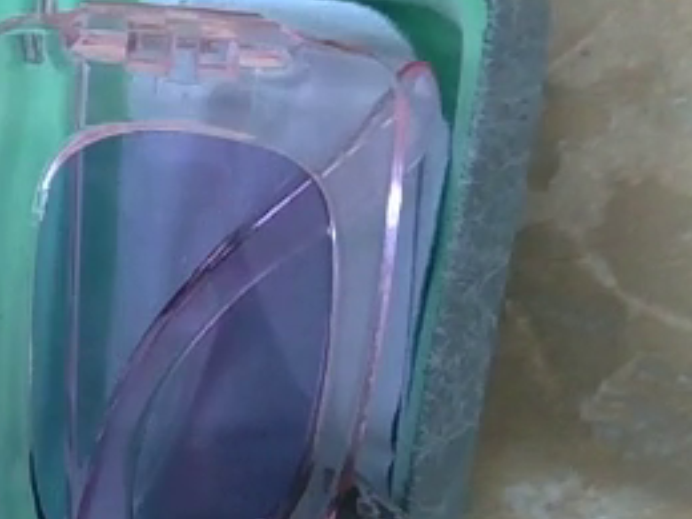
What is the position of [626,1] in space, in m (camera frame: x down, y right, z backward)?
(-0.033, 0.036, -0.161)

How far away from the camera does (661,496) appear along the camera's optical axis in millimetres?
175

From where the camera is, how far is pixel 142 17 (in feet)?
0.443

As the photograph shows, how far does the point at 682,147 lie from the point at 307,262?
5.7cm

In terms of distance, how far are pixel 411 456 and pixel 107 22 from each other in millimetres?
66

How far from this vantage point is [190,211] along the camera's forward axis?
133mm

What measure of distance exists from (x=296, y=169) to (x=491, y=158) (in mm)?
28

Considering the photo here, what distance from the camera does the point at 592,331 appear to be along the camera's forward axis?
0.173 m

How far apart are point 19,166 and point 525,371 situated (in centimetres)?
8.3

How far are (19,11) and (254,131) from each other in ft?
0.150

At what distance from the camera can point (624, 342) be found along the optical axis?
17.2 cm

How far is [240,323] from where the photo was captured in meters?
0.136

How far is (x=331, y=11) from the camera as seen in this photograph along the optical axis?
14.5 cm

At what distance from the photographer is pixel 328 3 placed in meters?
0.146

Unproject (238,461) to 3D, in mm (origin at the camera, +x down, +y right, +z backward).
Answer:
(25, -13, -140)

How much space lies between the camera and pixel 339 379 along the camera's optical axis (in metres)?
0.141

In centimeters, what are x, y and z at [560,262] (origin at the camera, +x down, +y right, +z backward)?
(0.1, 3.0, -17.2)

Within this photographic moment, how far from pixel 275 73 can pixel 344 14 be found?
1.6cm
